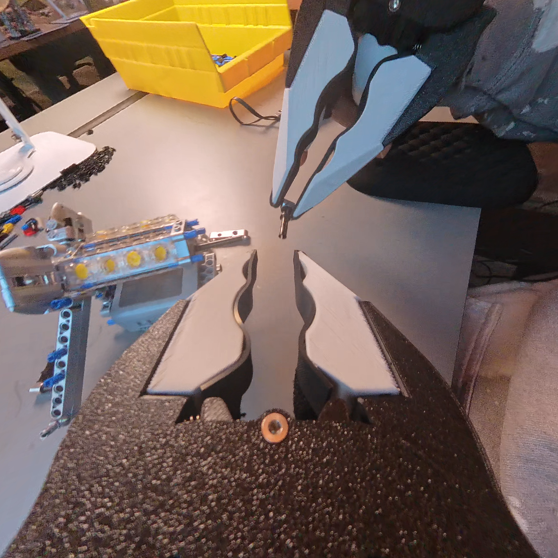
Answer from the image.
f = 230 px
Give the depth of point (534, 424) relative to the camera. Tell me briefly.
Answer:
12.6 cm, roughly.
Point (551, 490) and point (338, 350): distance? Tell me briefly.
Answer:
Best guess: 13.4 cm.
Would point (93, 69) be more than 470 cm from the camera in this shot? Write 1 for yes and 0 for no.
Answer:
0
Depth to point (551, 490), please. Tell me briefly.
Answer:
It's roughly 10.8 cm from the lens.
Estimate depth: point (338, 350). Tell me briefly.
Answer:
It's 7.5 cm away.
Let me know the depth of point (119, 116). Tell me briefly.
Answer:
I'd estimate 41.8 cm.
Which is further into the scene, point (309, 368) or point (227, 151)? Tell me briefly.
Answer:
The more distant is point (227, 151).
